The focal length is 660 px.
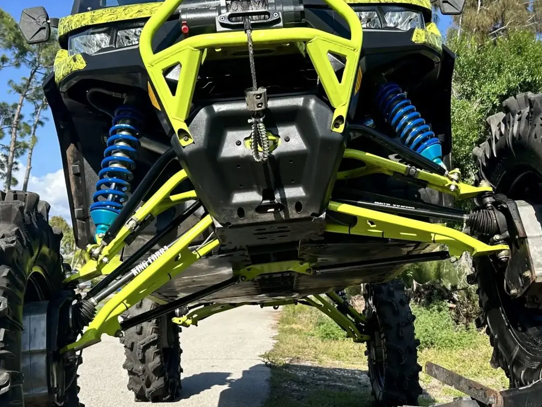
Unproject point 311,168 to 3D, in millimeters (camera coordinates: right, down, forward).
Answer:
(175, -146, 2801)

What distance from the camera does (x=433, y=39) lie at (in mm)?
3294

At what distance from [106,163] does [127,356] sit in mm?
3796

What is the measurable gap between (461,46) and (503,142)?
18185mm

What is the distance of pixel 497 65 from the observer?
19.9m

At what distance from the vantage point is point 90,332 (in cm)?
315

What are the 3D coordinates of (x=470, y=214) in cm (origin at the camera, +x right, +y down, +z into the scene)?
(110, 6, 356)

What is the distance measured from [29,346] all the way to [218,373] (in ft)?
22.3

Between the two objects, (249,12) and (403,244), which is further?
(403,244)

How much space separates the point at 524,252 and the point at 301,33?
1.53 metres

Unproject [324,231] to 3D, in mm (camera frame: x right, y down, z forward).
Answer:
(257, 134, 3142)

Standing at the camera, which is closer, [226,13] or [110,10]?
[226,13]

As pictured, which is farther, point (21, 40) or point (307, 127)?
point (21, 40)

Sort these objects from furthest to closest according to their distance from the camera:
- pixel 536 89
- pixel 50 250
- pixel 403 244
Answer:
pixel 536 89 → pixel 403 244 → pixel 50 250

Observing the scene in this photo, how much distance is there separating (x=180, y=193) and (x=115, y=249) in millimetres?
444

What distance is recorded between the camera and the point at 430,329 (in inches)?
521

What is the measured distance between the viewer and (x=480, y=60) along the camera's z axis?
2017cm

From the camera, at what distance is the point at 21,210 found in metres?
3.04

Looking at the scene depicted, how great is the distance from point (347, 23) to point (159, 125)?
1206 mm

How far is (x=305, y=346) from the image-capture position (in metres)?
13.7

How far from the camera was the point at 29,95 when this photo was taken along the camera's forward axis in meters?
49.8

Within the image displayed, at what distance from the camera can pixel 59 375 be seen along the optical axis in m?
3.02

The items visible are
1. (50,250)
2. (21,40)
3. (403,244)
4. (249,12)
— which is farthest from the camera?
(21,40)
